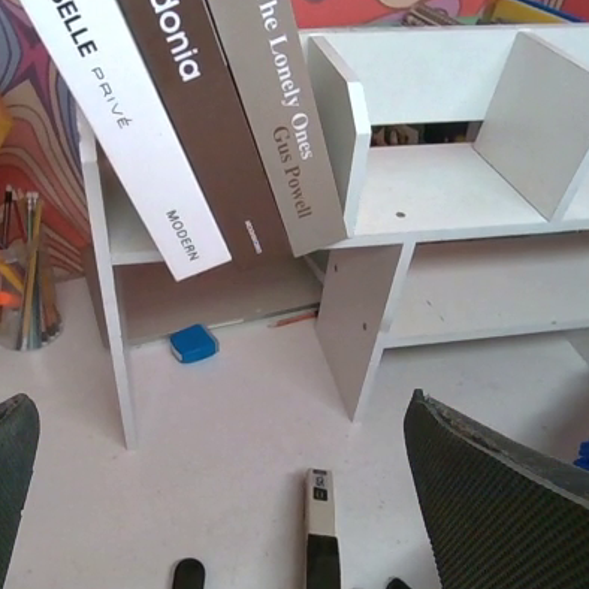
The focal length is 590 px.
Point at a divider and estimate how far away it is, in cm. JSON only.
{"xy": [547, 126], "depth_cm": 48.5}
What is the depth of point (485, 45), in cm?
51.4
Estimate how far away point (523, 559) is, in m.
0.092
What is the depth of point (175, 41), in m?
0.312
